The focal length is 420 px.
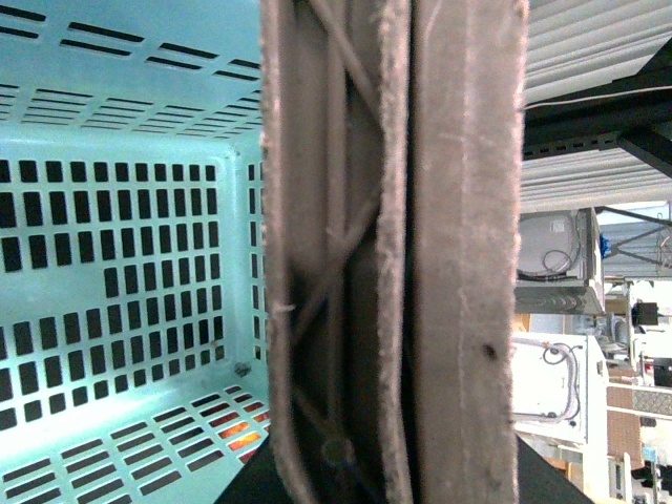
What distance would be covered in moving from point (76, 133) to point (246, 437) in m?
0.229

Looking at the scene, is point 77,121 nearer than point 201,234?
Yes

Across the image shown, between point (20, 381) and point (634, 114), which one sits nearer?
point (20, 381)

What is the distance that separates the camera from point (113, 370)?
27.3 cm

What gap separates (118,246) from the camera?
0.279 metres

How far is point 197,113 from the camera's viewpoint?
24.9 cm

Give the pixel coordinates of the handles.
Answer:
(394, 264)

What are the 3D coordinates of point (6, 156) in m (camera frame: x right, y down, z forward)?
(-0.192, -0.058, 0.241)

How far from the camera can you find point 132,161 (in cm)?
28.9

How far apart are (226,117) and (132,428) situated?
21.7cm

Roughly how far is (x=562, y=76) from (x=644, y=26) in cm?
11.4

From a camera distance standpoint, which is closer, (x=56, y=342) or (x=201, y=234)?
(x=56, y=342)

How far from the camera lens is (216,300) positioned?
34.4 centimetres

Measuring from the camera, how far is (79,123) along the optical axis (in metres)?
0.239

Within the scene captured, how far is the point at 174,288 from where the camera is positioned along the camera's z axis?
312 millimetres

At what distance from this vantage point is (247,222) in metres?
0.340

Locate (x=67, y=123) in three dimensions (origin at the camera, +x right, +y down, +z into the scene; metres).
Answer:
(-0.153, -0.076, 0.237)

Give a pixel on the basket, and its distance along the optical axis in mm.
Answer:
(127,264), 282 mm

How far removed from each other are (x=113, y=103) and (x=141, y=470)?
21.3cm
